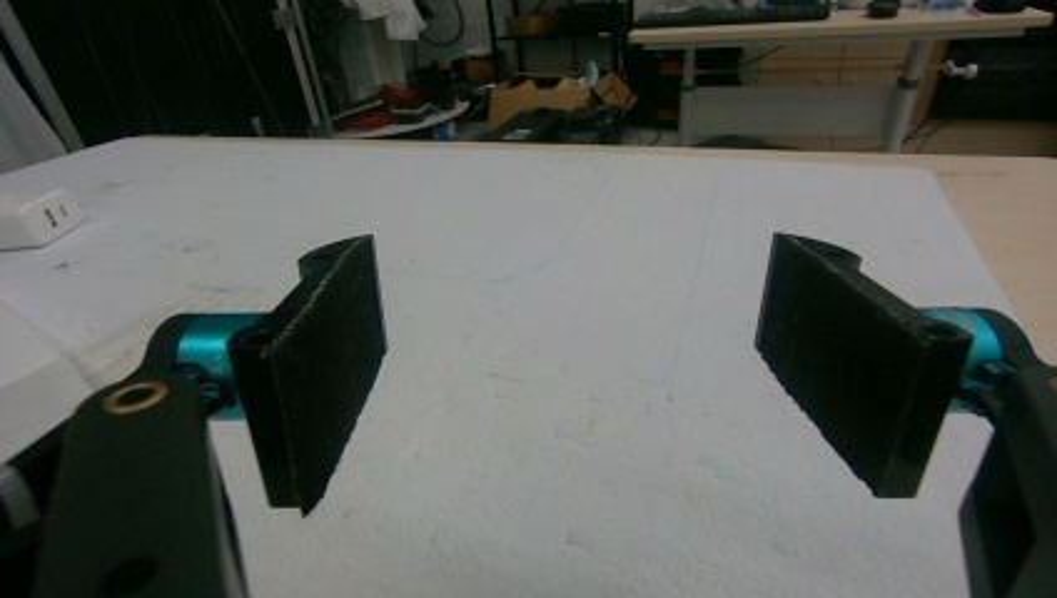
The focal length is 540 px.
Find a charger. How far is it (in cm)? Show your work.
Location: (41, 218)
Edges: (39, 194), (43, 246)
Size in the image = √((43 - 39)² + (246 - 194)²) = 52 px
True size ≈ 3.5 cm
Distance = focal length · true size / size in the image = 540 · 3.5 / 52 = 36.3 cm
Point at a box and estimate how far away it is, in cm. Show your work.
Location: (529, 90)
Edges: (489, 104), (627, 85)
Size in the image = √((627 - 489)² + (104 - 85)²) = 139 px
True size ≈ 68.3 cm
Distance = focal length · true size / size in the image = 540 · 68.3 / 139 = 265.3 cm
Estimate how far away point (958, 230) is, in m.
0.270
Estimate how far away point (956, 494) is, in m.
0.148
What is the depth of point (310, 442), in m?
0.079
